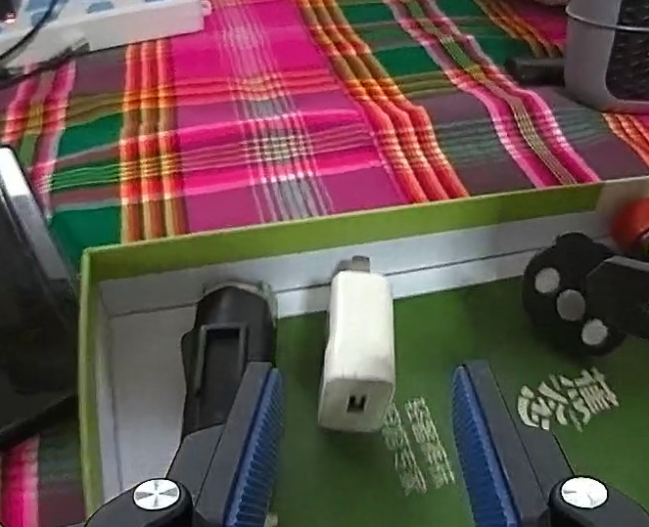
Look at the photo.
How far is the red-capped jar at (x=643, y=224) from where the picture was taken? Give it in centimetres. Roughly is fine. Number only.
23
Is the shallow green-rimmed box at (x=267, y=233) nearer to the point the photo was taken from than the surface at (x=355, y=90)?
yes
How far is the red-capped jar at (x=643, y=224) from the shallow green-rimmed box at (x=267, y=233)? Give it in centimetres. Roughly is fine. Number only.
15
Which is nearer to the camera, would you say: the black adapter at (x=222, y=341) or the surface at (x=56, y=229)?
black adapter at (x=222, y=341)
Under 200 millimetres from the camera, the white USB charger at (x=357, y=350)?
yes
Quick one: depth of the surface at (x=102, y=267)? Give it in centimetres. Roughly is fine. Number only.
19
